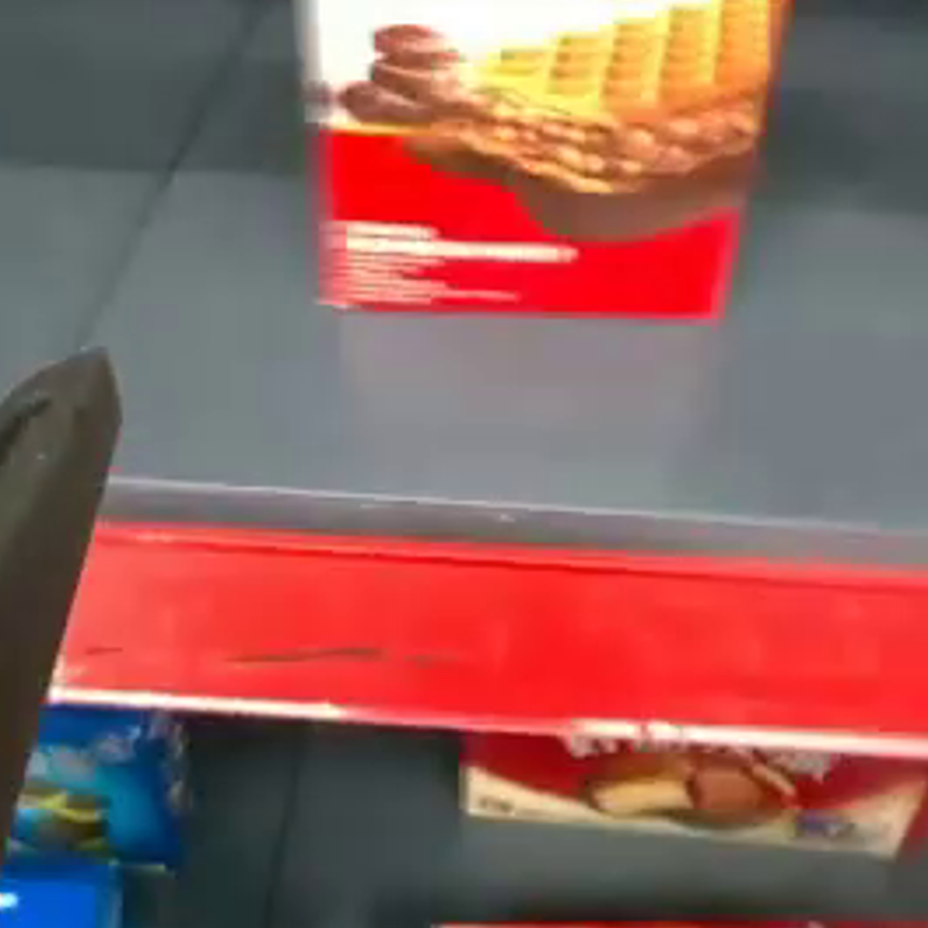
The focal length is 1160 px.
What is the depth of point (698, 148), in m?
0.264
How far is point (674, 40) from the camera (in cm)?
24.5
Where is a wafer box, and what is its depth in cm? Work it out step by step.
Position in the image: (551, 29)
Endpoints: (302, 59), (779, 59)
Size in the image = 779 - 302 = 477 px
Physical size ~ 10.3 cm
Distance = focal length * physical size / size in the image = 1160 * 10.3 / 477 = 25.0 cm
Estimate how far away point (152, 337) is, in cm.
28.6
